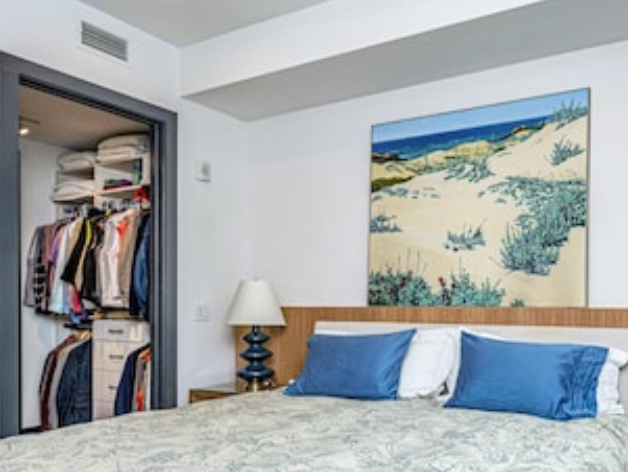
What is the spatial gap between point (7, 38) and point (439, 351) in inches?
103

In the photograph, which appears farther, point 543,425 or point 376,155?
point 376,155

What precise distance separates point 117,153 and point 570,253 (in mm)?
3269

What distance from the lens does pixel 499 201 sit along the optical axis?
311cm

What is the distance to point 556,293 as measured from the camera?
286 centimetres

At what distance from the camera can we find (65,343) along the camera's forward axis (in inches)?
190

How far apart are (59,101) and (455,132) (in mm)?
2504

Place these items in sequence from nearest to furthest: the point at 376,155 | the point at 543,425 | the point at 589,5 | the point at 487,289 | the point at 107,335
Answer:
the point at 543,425, the point at 589,5, the point at 487,289, the point at 376,155, the point at 107,335

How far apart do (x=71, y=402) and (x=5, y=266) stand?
188 cm

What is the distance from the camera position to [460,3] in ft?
9.20

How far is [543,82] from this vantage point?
307cm

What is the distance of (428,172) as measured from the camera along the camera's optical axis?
342 centimetres

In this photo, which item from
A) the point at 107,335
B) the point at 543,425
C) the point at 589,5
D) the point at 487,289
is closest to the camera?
the point at 543,425

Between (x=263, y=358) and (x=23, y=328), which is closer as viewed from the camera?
(x=263, y=358)

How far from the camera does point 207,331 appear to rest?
4049mm

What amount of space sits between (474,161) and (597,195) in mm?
704

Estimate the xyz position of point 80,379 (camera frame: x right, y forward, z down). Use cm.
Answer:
(-171, 461, 110)

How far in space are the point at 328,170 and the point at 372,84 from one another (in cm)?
63

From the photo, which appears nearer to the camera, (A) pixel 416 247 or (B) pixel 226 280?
(A) pixel 416 247

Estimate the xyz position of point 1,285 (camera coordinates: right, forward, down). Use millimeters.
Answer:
(-1463, 3058, 257)

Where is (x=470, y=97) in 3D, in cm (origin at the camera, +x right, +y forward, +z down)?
(90, 335, -78)

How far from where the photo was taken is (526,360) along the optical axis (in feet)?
7.77

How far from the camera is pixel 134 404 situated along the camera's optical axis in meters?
4.10
